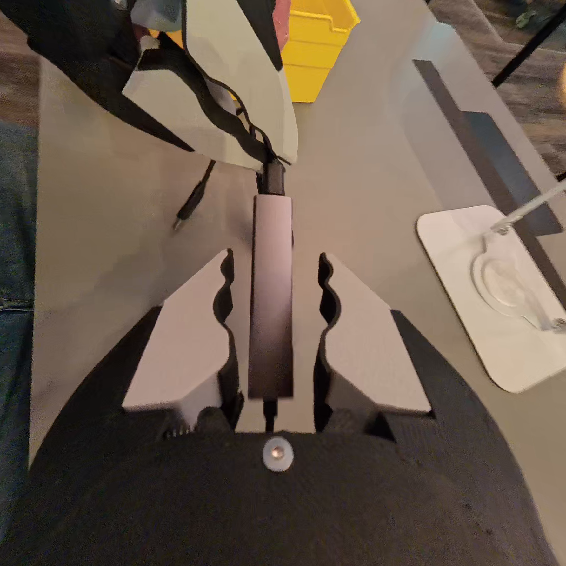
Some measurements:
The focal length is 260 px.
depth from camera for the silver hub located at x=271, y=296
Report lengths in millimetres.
125
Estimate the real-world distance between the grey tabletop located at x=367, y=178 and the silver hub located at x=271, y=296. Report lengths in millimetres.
293
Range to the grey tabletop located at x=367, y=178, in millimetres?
347
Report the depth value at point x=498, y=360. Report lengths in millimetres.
296
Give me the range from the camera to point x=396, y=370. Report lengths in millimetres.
72
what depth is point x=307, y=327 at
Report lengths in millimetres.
255
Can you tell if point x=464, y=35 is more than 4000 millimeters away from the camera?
No
